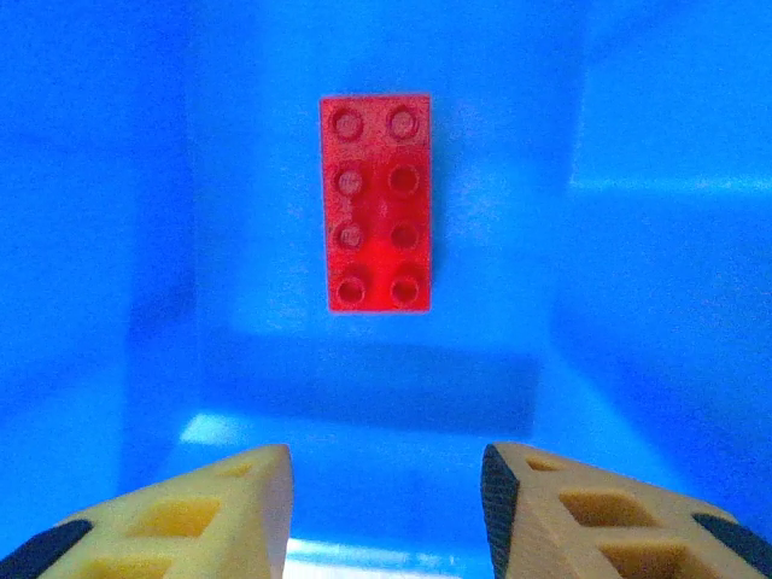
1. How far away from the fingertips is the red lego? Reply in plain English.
It's 0.079 m.
